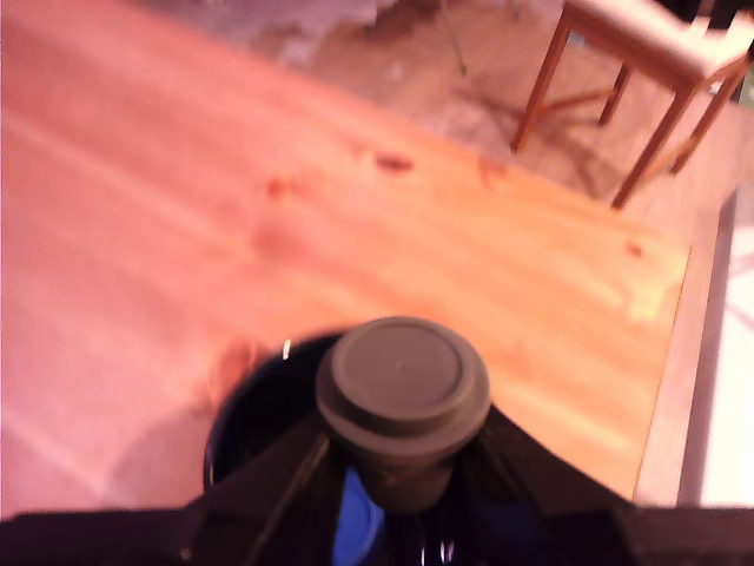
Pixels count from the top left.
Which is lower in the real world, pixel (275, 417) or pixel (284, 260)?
pixel (284, 260)

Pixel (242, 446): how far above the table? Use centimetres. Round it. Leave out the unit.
9

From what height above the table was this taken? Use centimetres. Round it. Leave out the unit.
23

